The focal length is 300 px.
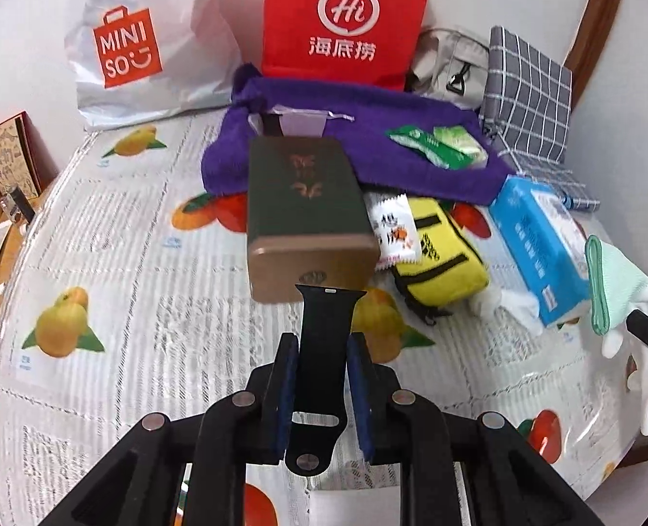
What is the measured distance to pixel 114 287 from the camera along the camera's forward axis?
0.194 meters

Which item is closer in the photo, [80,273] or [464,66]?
[80,273]

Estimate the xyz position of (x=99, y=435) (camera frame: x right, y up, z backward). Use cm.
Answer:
(-14.9, -11.4, -12.9)

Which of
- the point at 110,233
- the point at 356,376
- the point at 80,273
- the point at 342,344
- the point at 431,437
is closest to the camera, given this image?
the point at 431,437

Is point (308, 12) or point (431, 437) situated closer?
point (431, 437)

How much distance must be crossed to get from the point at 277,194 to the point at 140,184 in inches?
7.13

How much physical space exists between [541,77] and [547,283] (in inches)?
16.49

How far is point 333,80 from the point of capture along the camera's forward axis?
38.9 cm

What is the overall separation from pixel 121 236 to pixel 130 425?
163 mm

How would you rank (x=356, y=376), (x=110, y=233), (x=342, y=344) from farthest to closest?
(x=110, y=233)
(x=342, y=344)
(x=356, y=376)

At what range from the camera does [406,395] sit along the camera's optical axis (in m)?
0.079

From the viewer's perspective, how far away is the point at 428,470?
52mm

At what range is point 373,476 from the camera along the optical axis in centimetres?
15.0

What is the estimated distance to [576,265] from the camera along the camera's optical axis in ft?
0.678

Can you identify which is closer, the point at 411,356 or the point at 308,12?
the point at 411,356

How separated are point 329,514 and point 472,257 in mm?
214

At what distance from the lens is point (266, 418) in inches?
2.89

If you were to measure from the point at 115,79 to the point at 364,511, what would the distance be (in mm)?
483

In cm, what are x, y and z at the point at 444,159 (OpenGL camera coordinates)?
(14.3, 12.3, -31.8)

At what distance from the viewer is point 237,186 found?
0.848 feet

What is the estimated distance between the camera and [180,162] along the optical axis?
0.286 meters

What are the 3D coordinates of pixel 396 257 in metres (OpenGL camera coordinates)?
(0.056, 0.005, -0.226)

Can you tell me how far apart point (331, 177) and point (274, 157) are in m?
0.046
